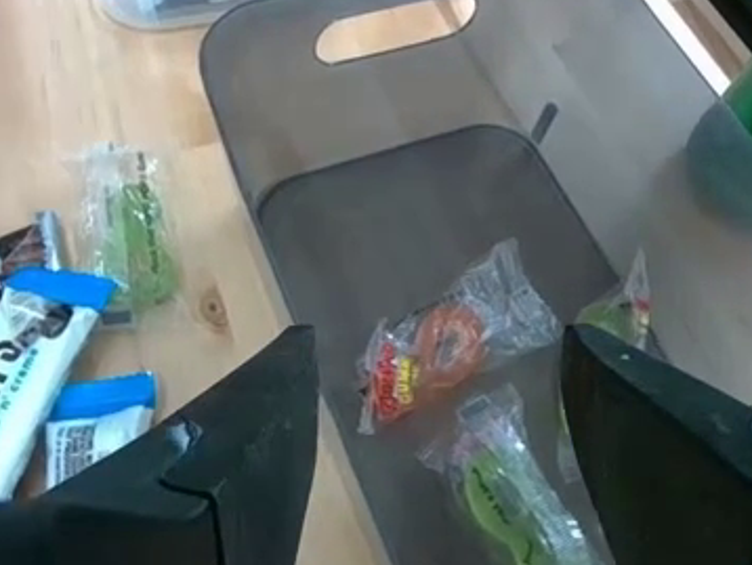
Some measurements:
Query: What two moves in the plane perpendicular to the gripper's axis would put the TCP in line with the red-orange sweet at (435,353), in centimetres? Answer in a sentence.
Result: In the gripper's frame, pointing the fingers straight at the red-orange sweet at (435,353) calls for a shift of 0.3 centimetres to the right and 5.4 centimetres down.
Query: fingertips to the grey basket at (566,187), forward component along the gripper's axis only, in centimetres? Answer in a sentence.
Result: Projected onto the approach axis, the distance from the fingertips to the grey basket at (566,187) comes to 16.7 centimetres.
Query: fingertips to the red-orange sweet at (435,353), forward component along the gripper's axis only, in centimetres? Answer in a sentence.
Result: Projected onto the approach axis, the distance from the fingertips to the red-orange sweet at (435,353) comes to 9.7 centimetres.
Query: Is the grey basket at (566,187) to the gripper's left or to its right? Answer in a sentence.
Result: Measured against the claw, the grey basket at (566,187) lies right.
